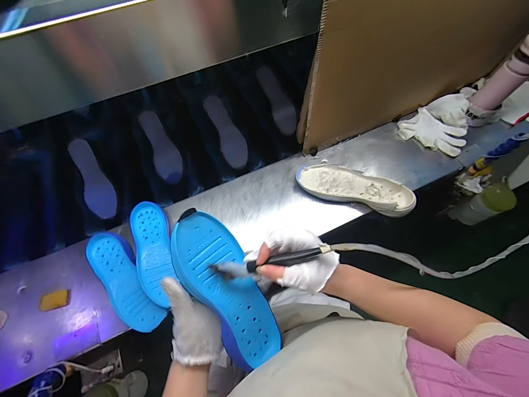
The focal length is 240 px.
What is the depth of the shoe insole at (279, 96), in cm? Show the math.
Edges: (265, 65), (292, 134)
True span parallel to the image plane ≈ 23.7 cm
Apparent span = √((292 − 265)² + (134 − 65)²) = 74 px
Distance from the camera = focal length × true span ÷ apparent span = 240 × 23.7 ÷ 74 = 76.9 cm
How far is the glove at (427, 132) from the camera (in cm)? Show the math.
Edges: (399, 122), (465, 145)
True span parallel to the image plane ≈ 20.3 cm
Apparent span = √((465 − 399)² + (145 − 122)²) = 70 px
Distance from the camera = focal length × true span ÷ apparent span = 240 × 20.3 ÷ 70 = 69.6 cm
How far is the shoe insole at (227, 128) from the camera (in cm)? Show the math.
Edges: (213, 95), (242, 168)
True span parallel to the image plane ≈ 23.2 cm
Apparent span = √((242 − 213)² + (168 − 95)²) = 79 px
Distance from the camera = focal length × true span ÷ apparent span = 240 × 23.2 ÷ 79 = 70.5 cm
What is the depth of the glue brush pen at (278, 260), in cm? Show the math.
Edges: (213, 271), (332, 250)
True span parallel to the image plane ≈ 15.8 cm
Apparent span = √((332 − 213)² + (271 − 250)²) = 121 px
Distance from the camera = focal length × true span ÷ apparent span = 240 × 15.8 ÷ 121 = 31.3 cm
